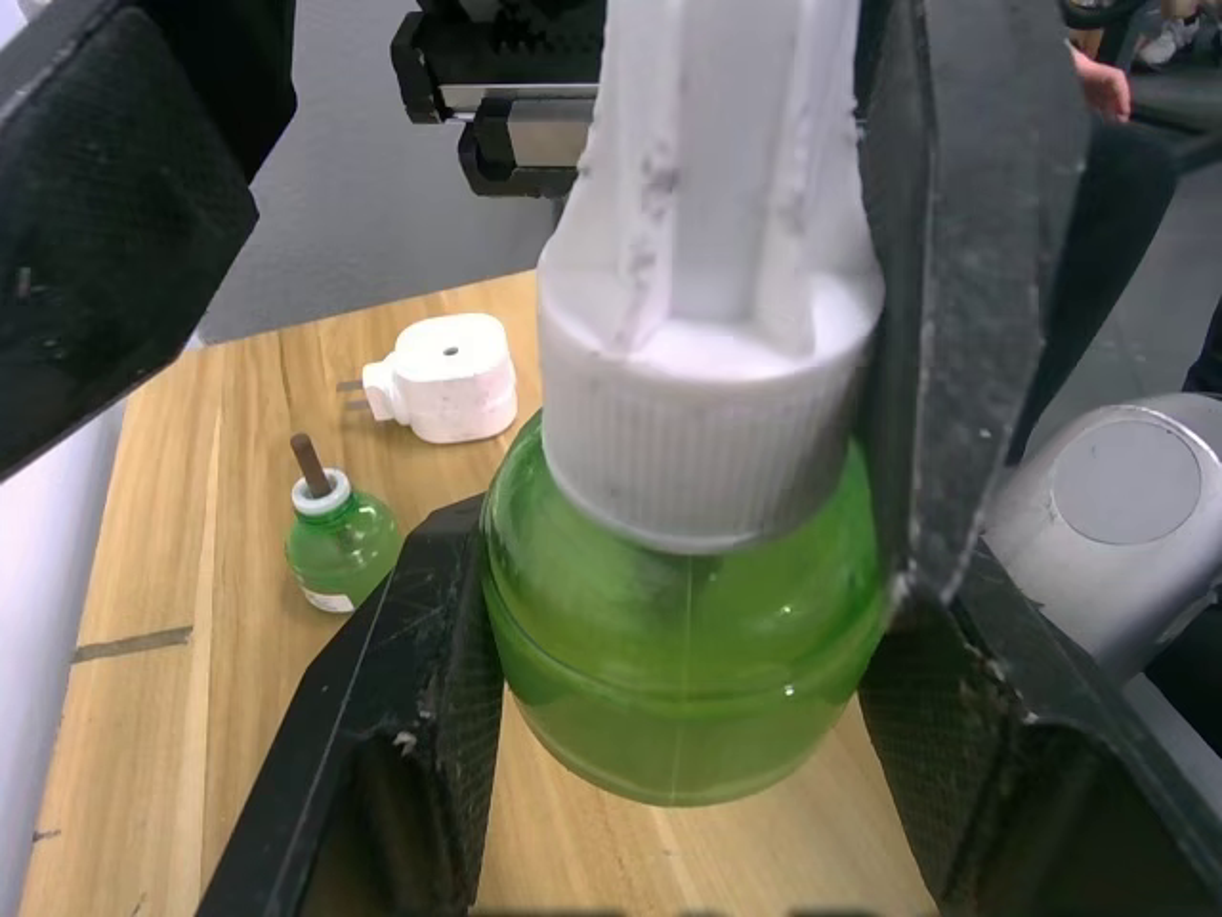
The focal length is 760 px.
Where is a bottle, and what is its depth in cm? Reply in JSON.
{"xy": [340, 549], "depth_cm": 28.9}
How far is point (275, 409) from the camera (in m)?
0.42
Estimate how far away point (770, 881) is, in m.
0.21
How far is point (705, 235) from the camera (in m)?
0.05
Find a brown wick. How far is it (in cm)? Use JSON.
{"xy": [316, 478], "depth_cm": 27.9}
